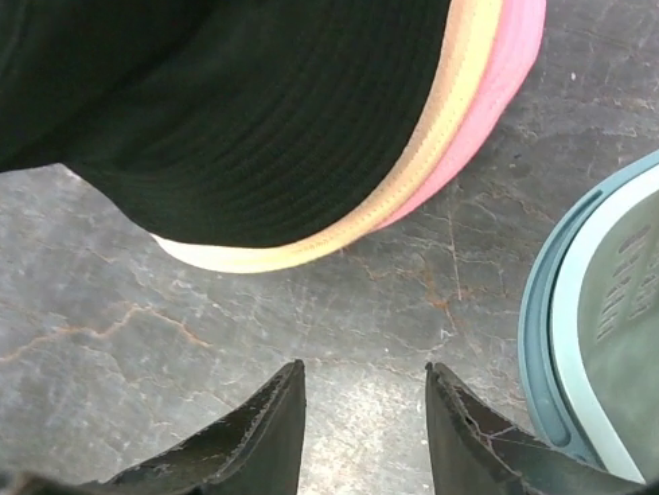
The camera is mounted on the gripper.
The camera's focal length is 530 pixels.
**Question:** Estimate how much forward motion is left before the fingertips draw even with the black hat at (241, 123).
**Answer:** About 8.7 cm, forward only.

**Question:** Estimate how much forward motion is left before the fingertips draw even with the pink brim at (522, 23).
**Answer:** About 17.8 cm, forward only.

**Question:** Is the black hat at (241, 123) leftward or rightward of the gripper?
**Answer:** Left, that's it.

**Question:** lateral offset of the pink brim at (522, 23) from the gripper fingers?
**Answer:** Roughly 7.3 cm to the right for the pink brim at (522, 23).

